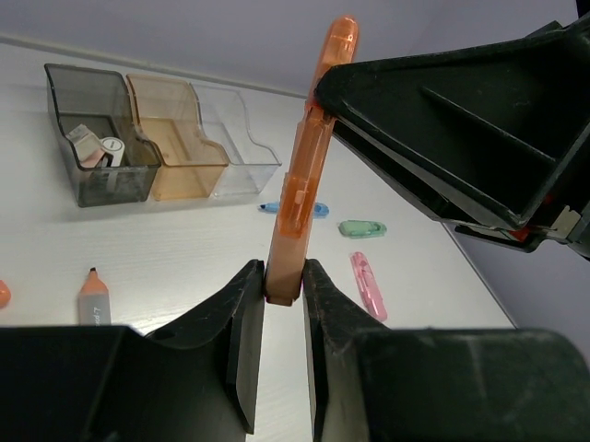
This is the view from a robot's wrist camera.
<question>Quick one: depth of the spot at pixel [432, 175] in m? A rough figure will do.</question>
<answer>0.12</answer>
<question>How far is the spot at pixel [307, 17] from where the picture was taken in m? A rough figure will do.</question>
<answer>0.66</answer>
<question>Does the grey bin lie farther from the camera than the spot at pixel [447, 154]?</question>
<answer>Yes.</answer>
